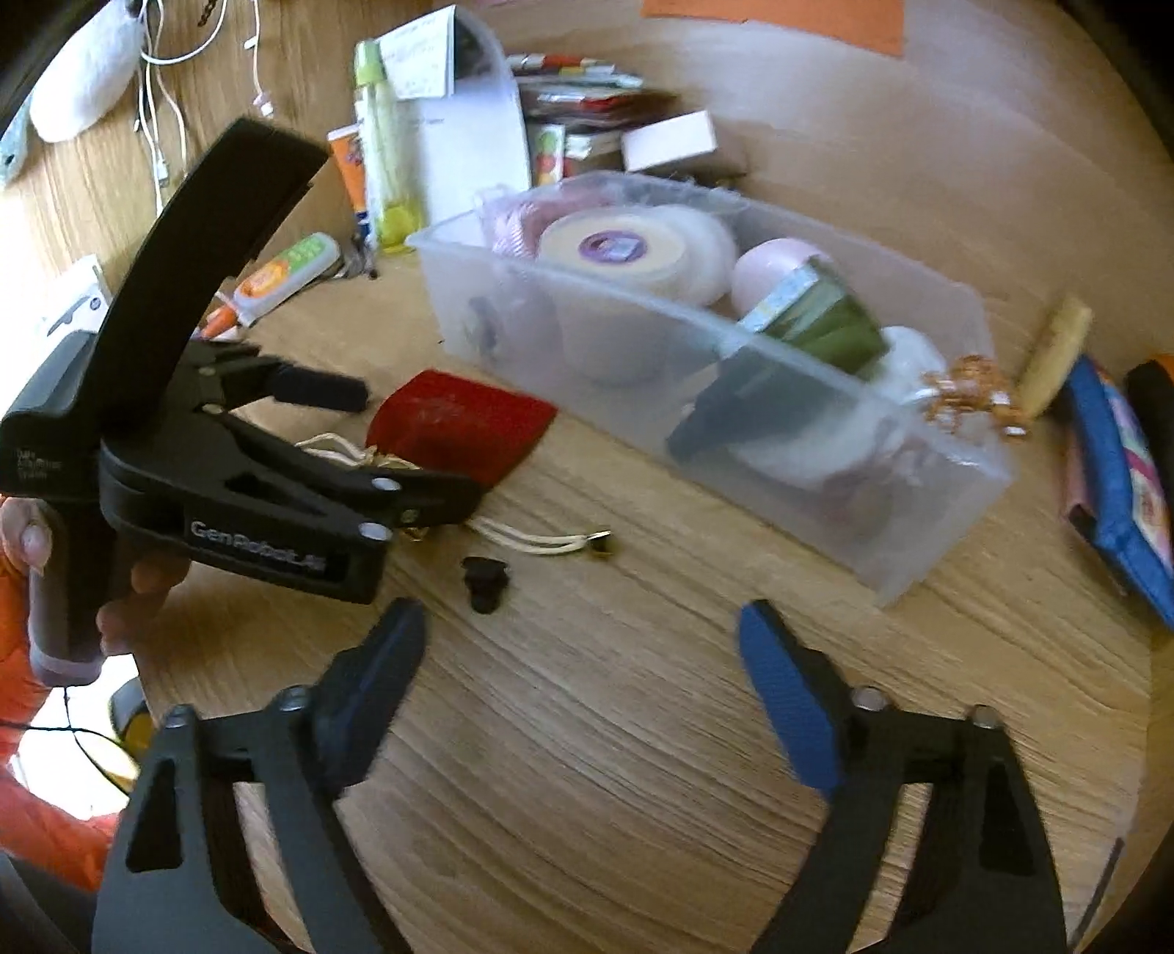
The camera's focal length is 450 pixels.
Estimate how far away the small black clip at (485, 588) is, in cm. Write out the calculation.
Real size ≈ 1.9 cm
Opposite edges: (485, 558), (485, 613)
Size in the image = 613 - 558 = 55 px
Depth = focal length * real size / size in the image = 450 * 1.9 / 55 = 15.5 cm
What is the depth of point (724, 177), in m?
0.284
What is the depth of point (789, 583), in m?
0.149
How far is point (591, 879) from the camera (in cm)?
9.1
